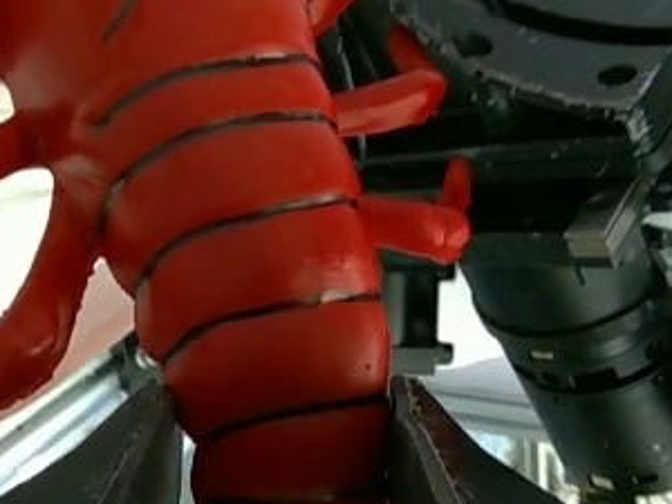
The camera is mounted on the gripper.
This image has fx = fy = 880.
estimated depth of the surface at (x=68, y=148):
139 millimeters.
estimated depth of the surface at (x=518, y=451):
722 millimeters.
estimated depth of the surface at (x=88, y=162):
138 millimeters.
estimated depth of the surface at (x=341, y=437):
132 millimeters.
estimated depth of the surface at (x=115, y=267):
142 millimeters.
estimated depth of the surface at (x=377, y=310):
140 millimeters.
